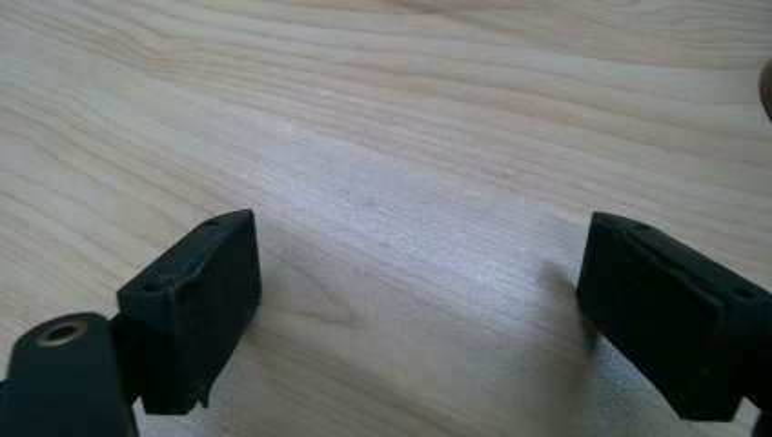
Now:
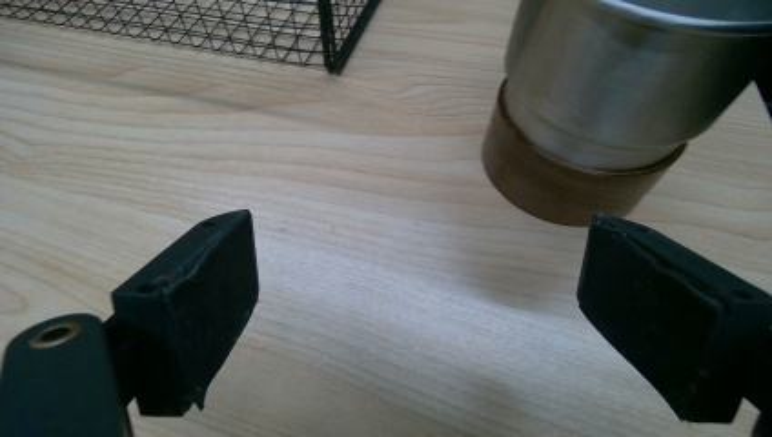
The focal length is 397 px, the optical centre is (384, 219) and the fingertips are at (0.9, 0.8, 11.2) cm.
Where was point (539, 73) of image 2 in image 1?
out of view
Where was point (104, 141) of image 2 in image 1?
[253, 38]
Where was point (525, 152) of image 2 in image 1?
out of view
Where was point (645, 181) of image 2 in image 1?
out of view
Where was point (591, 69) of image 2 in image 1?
out of view
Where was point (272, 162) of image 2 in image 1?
[475, 84]
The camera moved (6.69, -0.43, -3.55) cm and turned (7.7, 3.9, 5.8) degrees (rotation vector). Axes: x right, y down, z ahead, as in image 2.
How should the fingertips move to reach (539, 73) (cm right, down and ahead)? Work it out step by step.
Match in image 1: out of view, so can't triangulate
Depth ≈ 12.0 cm
Right of the camera = (x - centre x) * depth / focal length = (539 - 384) * 12.0 / 397 = 4.7 cm
Down from the camera = (y - centre y) * depth / focal length = (73 - 219) * 12.0 / 397 = -4.4 cm
From the fingertips = (right, down, depth) - fingertips = (4.7, -4.4, 12.0) - (0.9, 0.8, 11.2) = (3.8, -5.2, 0.8) cm
Is that point where the fingertips would close? no
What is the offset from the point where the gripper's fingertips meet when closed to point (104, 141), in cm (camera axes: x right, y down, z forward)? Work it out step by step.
Match in image 1: (253, 38)
Lens distortion: small
Corrected for the turn = (253, 38) rotated by (-7.7, -3.9, -5.8) degrees = (215, 110)
Parallax in x = 215 - 104 = 111 px
Pixels from centre = 215 - 384 = -169 px
Depth = (focal length * move right - pixels from centre * move ahead) / parallax = (397 * 6.69 - (-169) * (-3.55)) / 111 = (2655.93 - 599.95) / 111 = 2055.98 / 111 = 18.5 cm
Right of the camera ≈ -13.2 cm
Down from the camera ≈ -3.7 cm
From the fingertips = (right, down, depth) - fingertips = (-13.2, -3.7, 18.5) - (0.9, 0.8, 11.2) = (-14.1, -4.5, 7.3) cm
Is that point where the fingertips would close? no
